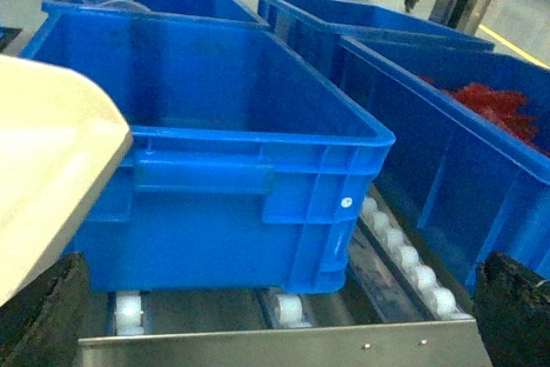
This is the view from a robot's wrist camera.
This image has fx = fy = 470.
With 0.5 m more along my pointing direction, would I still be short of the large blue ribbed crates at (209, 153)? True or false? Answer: false
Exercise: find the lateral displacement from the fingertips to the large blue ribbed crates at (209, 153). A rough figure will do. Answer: 1 in left
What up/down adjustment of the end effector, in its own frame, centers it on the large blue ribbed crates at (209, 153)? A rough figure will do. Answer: 4 in down
